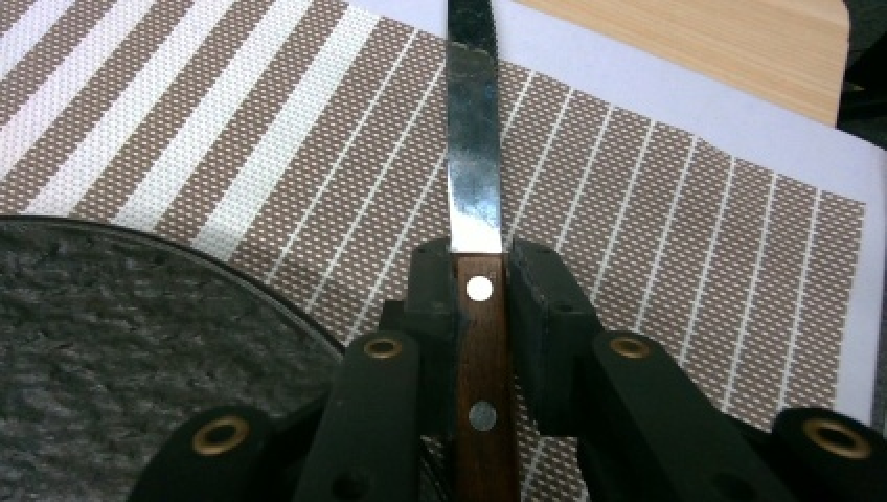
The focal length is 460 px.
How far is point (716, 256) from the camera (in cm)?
12.2
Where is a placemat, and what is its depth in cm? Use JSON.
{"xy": [222, 124], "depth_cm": 13.1}
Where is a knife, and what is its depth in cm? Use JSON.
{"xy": [484, 446], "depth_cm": 8.0}
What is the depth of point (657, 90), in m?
0.139
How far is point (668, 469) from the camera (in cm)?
4.6
